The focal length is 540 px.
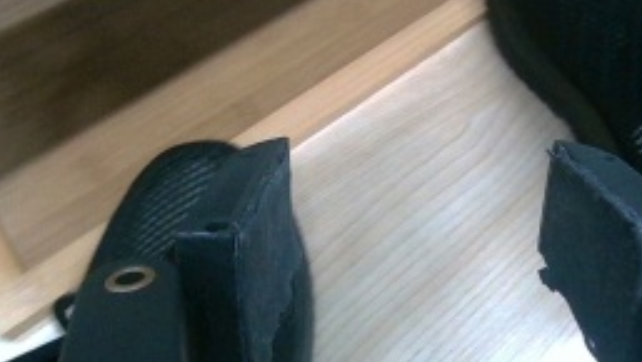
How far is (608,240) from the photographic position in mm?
79

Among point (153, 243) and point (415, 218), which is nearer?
point (153, 243)

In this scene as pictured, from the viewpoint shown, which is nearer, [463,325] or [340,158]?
[463,325]

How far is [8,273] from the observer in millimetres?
263

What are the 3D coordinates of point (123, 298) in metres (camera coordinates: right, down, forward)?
(-0.024, 0.015, 0.070)

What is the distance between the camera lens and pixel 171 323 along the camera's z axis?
6.5cm

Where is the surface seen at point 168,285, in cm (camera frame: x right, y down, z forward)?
(-1.9, 1.3, 7.2)

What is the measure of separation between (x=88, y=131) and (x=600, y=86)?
265 millimetres

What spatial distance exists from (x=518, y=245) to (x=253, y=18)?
20.4cm

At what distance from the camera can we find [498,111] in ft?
1.000

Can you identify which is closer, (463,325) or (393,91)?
(463,325)

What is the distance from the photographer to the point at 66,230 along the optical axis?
275 millimetres

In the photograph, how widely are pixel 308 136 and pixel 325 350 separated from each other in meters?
0.114

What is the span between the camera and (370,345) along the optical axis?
0.821 feet

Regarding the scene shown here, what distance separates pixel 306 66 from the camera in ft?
1.037

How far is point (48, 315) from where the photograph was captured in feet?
0.856

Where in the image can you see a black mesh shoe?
(183,193)

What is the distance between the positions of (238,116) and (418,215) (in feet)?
0.369
